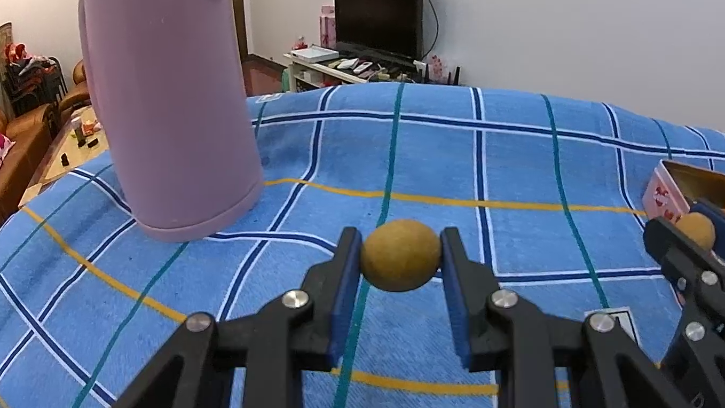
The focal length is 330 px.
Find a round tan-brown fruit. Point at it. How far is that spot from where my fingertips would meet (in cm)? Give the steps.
Where the fingertips would meet: pixel (399, 240), depth: about 13.1 cm
Round tan-brown fruit: pixel (401, 253), depth: about 10.4 cm
Forward = object depth - fingertip depth = 10.4 - 13.1 = -2.7 cm
Right of the fingertips: about 0.1 cm
Down from the fingertips: about -0.3 cm
Distance = sqrt(forward^2 + right^2 + down^2) = sqrt((-2.7)^2 + 0.1^2 + (-0.3)^2) = 2.7 cm
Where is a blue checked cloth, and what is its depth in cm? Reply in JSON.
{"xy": [541, 181], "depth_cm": 27.7}
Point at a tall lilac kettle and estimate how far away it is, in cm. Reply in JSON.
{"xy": [161, 59], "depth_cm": 16.3}
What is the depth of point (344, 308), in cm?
7.8
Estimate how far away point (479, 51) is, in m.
1.537
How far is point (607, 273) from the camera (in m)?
0.192
